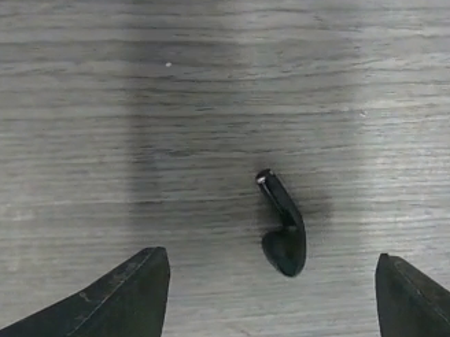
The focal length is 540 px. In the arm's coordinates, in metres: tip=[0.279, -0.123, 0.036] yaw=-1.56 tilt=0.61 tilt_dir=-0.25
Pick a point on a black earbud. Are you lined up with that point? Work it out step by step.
Black earbud: at (284, 245)
Going straight down, the gripper lands at: (259, 238)
Offset right in the picture ≈ 0.007 m
Offset up in the picture ≈ -0.002 m
Picture right, in the arm's axes = (cos(yaw), sin(yaw)) = (cos(-1.56), sin(-1.56)) = (0.011, -1.000)
Picture up, in the arm's axes = (-sin(yaw), cos(yaw)) = (1.000, 0.011)
Move = offset right · picture right + offset up · picture up = 0.007 · (0.011, -1.000) + (-0.002) · (1.000, 0.011) = (-0.002, -0.007) m
Target = tip + move = (0.279, -0.123) + (-0.002, -0.007) = (0.277, -0.130) m
Distance to move = √((-0.002)² + (-0.007)²) = 0.007 m
Lined up (within 0.02 m)? 0.007 < 0.02, so yes
